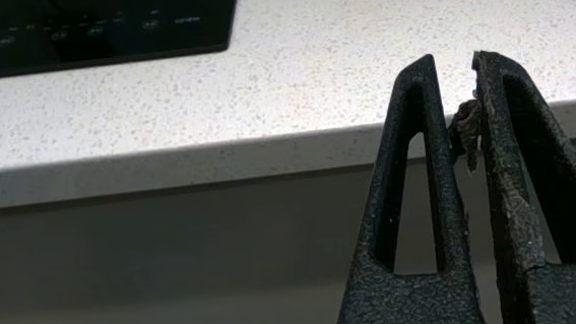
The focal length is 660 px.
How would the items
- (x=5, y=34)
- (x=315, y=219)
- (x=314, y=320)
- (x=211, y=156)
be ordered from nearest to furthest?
(x=211, y=156) → (x=315, y=219) → (x=5, y=34) → (x=314, y=320)

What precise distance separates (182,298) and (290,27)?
0.872ft

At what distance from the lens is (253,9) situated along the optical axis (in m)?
0.59

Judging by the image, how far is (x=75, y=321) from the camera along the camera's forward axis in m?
0.66

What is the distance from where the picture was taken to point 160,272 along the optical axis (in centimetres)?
61.3

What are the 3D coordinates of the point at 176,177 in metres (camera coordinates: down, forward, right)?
(0.010, 0.503, -0.078)

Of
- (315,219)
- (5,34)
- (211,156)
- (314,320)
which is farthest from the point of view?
(314,320)

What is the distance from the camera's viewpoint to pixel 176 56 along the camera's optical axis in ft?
1.83

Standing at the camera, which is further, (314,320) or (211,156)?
(314,320)

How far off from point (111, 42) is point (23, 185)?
0.14 meters

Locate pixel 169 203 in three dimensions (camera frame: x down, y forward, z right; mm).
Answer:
(31, 542, -88)

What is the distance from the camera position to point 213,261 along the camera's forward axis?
0.60m

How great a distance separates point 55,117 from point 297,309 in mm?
284

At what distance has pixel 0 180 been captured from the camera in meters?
0.51

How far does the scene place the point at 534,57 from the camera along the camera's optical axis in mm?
475

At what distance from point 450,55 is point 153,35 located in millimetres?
251

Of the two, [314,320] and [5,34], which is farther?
[314,320]

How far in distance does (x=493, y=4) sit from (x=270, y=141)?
0.23 metres

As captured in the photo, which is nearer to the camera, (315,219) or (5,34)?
(315,219)

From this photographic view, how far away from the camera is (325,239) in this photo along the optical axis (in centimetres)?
58.2

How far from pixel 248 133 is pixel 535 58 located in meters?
0.22

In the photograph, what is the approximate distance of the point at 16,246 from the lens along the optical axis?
0.58 meters

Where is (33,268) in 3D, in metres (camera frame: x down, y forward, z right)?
(0.086, 0.604, -0.205)
